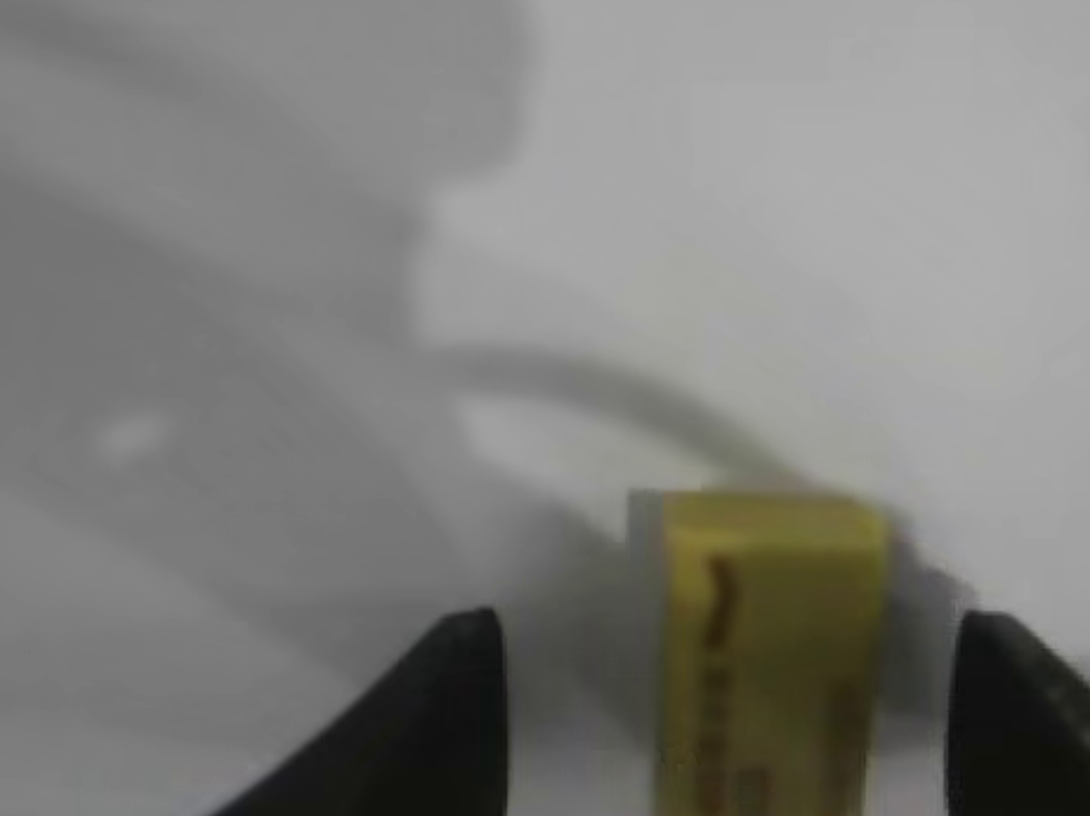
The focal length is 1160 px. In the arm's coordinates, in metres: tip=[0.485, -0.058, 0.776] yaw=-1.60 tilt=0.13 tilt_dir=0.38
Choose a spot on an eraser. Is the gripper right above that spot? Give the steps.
Eraser: pixel (765, 656)
Spot straight below the gripper: (728, 729)
Offset right in the picture ≈ 0.004 m
Offset up in the picture ≈ 0.011 m
Picture right, in the arm's axes = (cos(yaw), sin(yaw)) = (cos(-1.60), sin(-1.60)) = (-0.029, -1.000)
Picture up, in the arm's axes = (-sin(yaw), cos(yaw)) = (1.000, -0.029)
Move = offset right * picture right + offset up * picture up = 0.004 * (-0.029, -1.000) + 0.011 * (1.000, -0.029) = (0.011, -0.004) m
Target = tip + move = (0.485, -0.058) + (0.011, -0.004) = (0.496, -0.062) m
Distance to move = sqrt(0.011^2 + (-0.004)^2) = 0.012 m
Lined up (within 0.02 m)? 0.012 < 0.02, so yes
